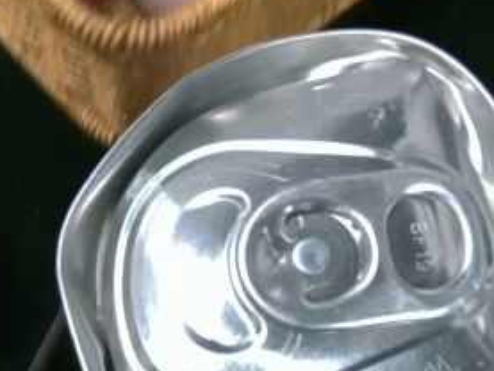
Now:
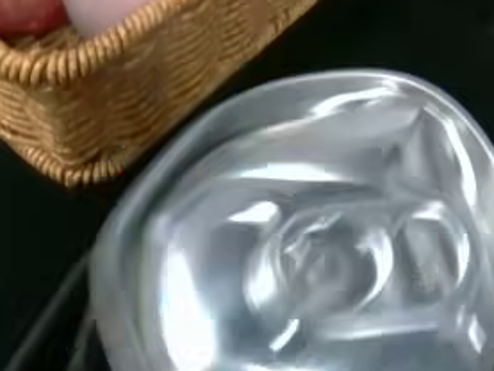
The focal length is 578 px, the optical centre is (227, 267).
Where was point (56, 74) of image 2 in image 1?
[136, 41]
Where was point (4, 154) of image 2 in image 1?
[56, 114]
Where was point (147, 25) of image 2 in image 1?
[222, 3]
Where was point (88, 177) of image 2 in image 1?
hidden
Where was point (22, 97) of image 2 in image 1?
[92, 59]
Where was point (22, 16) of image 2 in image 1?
out of view
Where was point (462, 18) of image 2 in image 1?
out of view
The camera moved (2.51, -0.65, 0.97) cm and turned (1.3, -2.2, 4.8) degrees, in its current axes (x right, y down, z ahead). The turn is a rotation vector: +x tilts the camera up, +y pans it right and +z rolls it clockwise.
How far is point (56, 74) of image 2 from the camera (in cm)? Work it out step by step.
Same point in image 1: (136, 41)
Lens distortion: small
Without the rotation = (136, 41) rotated by (-1.3, 2.2, -4.8) degrees = (142, 65)
Shift in x = 142 - 56 = 86 px
Pixels from centre = 142 - 227 = -85 px
Depth = (focal length × move right - pixels from centre × move ahead) / shift = (578 × 2.51 - (-85) × 0.97) / 86 = (1450.78 - (-82.45)) / 86 = 1533.23 / 86 = 17.8 cm
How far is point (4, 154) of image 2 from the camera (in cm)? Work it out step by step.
Same point in image 1: (56, 114)
Lens distortion: small
Without the rotation = (56, 114) rotated by (-1.3, 2.2, -4.8) degrees = (69, 143)
Shift in x = 69 - 4 = 65 px
Pixels from centre = 69 - 227 = -158 px
Depth = (focal length × move right - pixels from centre × move ahead) / shift = (578 × 2.51 - (-158) × 0.97) / 65 = (1450.78 - (-153.26)) / 65 = 1604.04 / 65 = 24.7 cm
